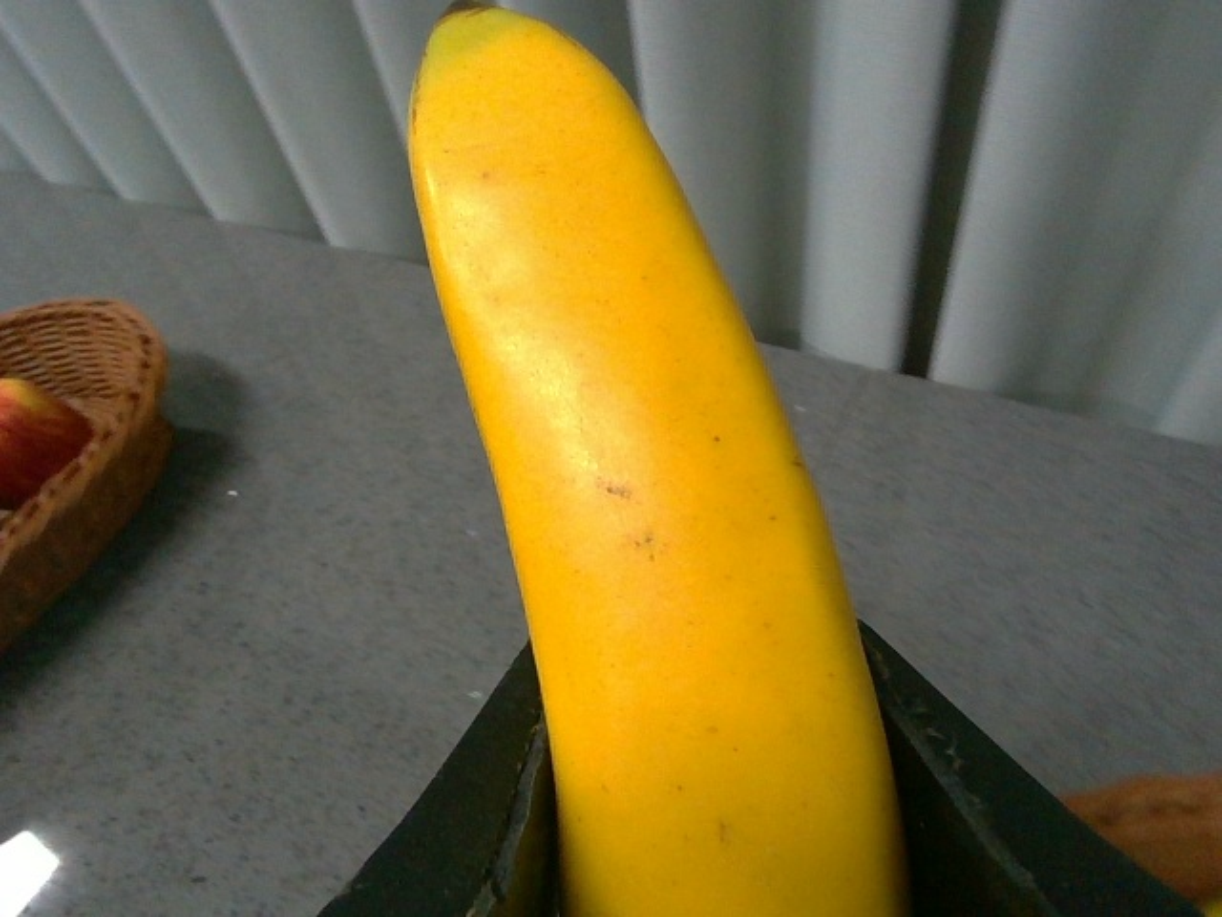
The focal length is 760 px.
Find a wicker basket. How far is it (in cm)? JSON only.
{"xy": [90, 352], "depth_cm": 52.5}
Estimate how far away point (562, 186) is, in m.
0.079
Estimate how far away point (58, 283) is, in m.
0.693
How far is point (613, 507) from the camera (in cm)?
7.0
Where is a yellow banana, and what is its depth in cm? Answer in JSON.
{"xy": [718, 746], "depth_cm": 6.5}
